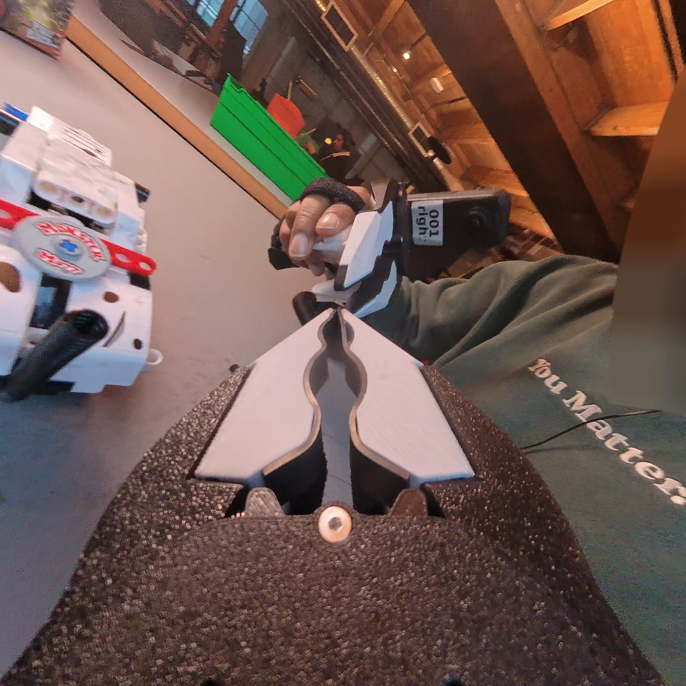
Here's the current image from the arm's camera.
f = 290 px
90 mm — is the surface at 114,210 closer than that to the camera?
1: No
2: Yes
1
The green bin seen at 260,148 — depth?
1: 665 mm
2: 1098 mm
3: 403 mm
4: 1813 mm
1
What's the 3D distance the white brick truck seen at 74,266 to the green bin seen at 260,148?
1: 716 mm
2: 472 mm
1
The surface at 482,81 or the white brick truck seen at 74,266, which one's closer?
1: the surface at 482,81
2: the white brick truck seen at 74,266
2
